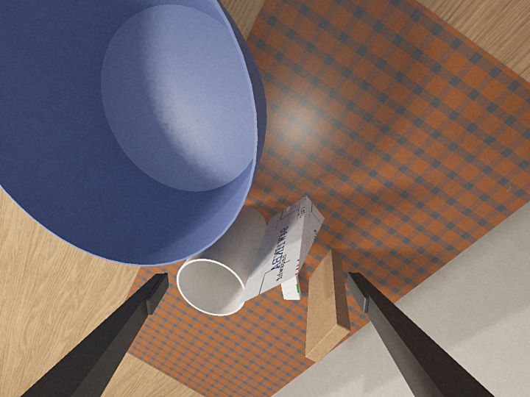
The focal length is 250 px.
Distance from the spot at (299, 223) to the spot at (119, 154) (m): 0.228
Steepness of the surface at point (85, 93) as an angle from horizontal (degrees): 79
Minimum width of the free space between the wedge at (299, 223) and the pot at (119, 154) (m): 0.046
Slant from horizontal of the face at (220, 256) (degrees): 90
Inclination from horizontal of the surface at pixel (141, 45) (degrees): 0
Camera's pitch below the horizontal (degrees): 63
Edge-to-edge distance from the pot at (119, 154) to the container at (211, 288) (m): 0.009
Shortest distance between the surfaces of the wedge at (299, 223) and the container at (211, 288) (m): 0.004
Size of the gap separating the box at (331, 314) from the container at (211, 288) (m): 0.075
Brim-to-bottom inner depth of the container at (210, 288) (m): 0.107
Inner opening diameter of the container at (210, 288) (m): 0.061
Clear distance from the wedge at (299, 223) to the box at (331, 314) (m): 0.039
